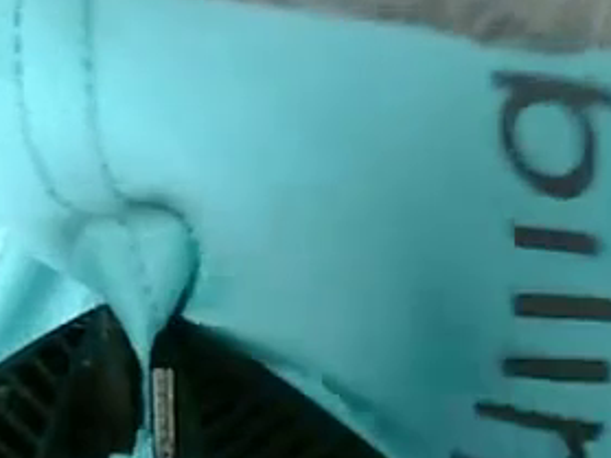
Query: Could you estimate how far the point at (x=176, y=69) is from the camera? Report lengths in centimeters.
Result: 10.7cm.
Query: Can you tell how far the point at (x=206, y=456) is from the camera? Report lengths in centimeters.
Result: 10.2cm.
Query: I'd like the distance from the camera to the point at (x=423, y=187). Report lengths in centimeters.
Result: 11.7cm.
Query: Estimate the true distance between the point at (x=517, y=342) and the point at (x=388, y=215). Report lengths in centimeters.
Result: 2.4cm.
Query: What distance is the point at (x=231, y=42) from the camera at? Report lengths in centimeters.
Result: 10.7cm.
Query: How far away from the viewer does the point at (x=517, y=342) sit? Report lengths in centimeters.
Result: 12.7cm.
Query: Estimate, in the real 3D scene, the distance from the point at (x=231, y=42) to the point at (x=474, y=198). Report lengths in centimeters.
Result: 3.4cm.
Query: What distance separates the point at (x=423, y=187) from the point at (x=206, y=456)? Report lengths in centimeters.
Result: 3.9cm.
